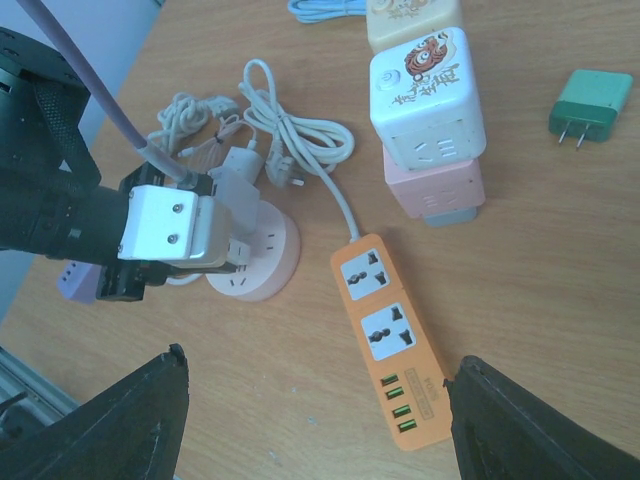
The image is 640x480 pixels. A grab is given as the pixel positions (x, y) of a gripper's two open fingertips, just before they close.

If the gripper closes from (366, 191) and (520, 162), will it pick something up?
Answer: No

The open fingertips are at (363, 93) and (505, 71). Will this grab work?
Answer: Yes

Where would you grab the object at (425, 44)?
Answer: [[368, 127], [497, 88]]

